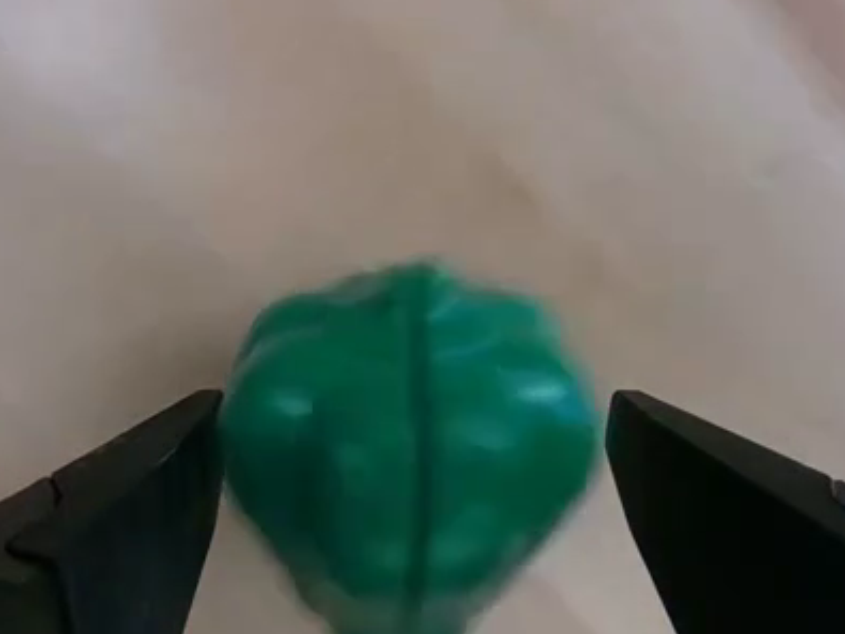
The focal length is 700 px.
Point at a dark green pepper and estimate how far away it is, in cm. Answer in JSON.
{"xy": [407, 448], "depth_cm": 8.2}
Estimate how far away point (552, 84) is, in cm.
11.1
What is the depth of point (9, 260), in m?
0.12
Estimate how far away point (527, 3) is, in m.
0.11
